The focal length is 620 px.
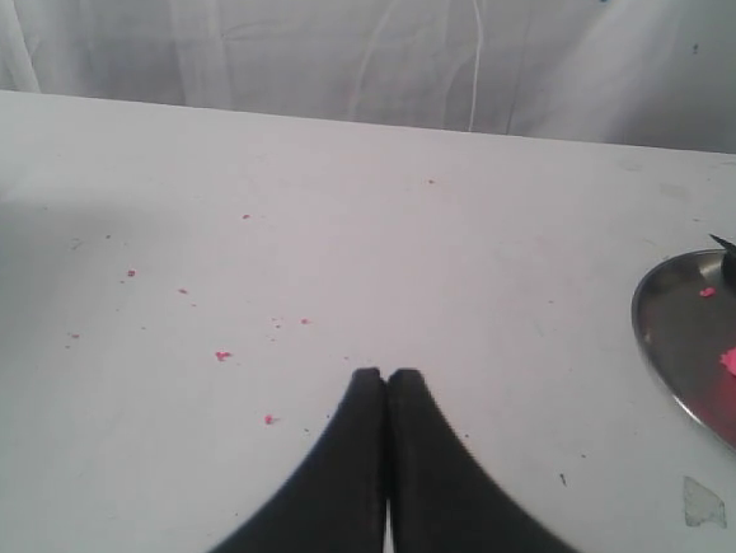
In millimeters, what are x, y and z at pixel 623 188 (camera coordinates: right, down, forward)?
(258, -89, 628)

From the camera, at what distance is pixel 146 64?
796 mm

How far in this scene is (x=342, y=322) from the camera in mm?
432

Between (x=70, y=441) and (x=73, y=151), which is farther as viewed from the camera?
(x=73, y=151)

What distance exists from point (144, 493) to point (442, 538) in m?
0.29

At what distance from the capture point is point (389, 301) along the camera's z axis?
0.45m

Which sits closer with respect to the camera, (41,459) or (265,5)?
(41,459)

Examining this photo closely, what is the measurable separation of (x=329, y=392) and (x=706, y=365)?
0.827ft

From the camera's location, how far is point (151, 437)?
345 mm

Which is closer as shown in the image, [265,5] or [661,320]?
[661,320]

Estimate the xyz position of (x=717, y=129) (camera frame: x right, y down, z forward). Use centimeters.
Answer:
(43.9, -18.5, 77.9)

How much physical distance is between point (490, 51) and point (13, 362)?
61.3 centimetres

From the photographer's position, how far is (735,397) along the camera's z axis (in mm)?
398

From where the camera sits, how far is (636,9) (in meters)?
0.71

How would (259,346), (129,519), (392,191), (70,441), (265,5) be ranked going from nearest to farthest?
(129,519) → (70,441) → (259,346) → (392,191) → (265,5)

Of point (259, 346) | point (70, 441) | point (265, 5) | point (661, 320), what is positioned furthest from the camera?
point (265, 5)

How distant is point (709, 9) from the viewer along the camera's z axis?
0.70m

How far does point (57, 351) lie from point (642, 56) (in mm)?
698

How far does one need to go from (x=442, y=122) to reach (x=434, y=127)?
1.3 cm

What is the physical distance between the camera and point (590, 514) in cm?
32.8

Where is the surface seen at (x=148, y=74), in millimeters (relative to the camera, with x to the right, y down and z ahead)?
(-283, -260, 804)

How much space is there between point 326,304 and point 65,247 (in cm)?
20.7

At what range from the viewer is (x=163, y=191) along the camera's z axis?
560mm
